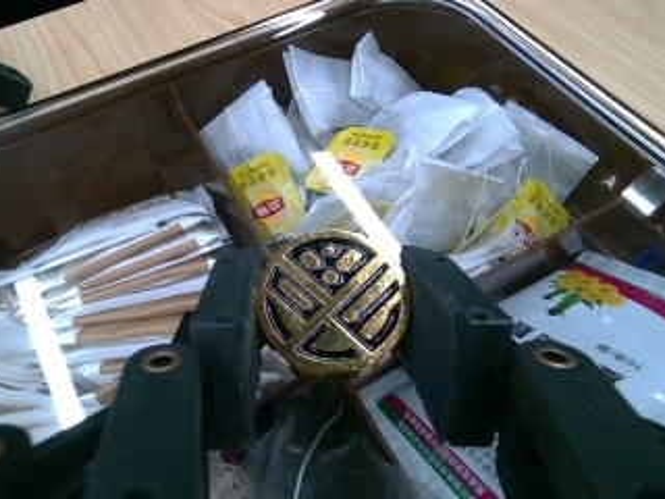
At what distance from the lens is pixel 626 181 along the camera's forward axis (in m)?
0.17

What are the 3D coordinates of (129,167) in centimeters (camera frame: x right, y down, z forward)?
(-8.7, -3.5, 18.6)

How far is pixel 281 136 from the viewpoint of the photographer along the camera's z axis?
178mm

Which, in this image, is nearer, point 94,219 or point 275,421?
point 275,421

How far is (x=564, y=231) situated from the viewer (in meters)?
0.15

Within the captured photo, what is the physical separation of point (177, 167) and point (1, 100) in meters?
0.13

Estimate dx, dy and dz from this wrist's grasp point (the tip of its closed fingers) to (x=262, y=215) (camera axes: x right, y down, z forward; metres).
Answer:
(-0.025, -0.020, 0.062)

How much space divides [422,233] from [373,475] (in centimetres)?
8.0

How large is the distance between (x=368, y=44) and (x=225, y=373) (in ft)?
0.58

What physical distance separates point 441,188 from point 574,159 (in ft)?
0.18

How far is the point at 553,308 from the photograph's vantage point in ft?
0.51

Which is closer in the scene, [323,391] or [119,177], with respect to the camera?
[323,391]

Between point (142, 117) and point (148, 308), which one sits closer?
point (148, 308)

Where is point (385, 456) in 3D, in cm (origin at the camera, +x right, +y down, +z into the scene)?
(1.3, 5.0, 11.0)

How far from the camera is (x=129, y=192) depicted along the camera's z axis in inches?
7.67

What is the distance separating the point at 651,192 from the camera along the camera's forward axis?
0.526 feet

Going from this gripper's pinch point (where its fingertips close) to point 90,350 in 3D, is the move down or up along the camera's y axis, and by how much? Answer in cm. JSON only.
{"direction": "down", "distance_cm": 2.3}

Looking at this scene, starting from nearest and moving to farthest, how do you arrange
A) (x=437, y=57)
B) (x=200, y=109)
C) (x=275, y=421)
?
1. (x=275, y=421)
2. (x=200, y=109)
3. (x=437, y=57)

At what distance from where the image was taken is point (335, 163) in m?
0.17

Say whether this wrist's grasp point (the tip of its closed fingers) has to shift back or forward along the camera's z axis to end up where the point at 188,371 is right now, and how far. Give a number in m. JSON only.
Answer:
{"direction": "back", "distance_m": 0.049}

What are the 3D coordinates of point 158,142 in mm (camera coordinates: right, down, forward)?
(-74, -45, 186)

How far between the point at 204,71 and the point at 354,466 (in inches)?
5.95

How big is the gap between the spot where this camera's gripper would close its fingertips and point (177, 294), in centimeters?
5.6

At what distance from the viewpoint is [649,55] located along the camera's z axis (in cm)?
28.0

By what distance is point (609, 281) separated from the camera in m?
0.16

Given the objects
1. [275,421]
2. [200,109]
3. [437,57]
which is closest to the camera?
[275,421]

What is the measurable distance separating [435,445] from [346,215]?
7.3 centimetres
